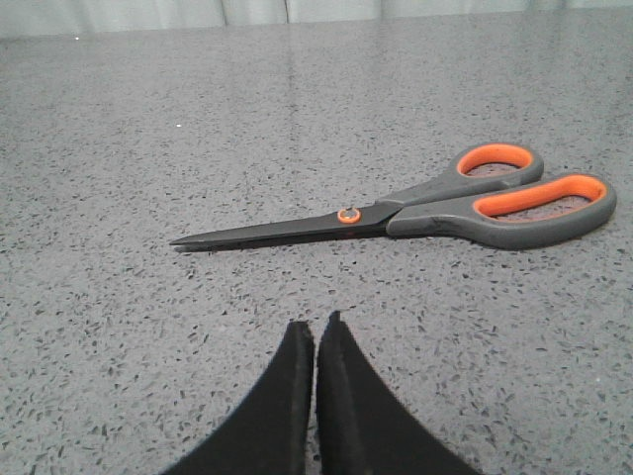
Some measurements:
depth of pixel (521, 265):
20 centimetres
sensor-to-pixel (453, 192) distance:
25 centimetres
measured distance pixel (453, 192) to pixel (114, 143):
23 centimetres
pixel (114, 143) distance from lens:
33 centimetres
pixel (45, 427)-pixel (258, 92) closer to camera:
Pixel (45, 427)
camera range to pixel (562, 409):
15 centimetres
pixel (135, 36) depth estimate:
57 centimetres
